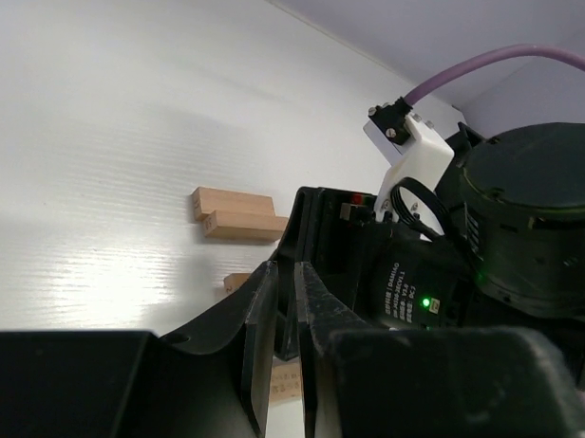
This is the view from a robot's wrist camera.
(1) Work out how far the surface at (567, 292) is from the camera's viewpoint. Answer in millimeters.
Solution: roughly 135 mm
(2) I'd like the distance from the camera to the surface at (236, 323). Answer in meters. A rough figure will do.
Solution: roughly 0.08 m
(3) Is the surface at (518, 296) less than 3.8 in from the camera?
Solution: no
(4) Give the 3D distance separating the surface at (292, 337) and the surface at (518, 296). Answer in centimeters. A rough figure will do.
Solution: roughly 12 cm
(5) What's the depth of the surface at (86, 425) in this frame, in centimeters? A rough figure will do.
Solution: roughly 3 cm
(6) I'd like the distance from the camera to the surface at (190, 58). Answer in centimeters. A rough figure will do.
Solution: roughly 38 cm
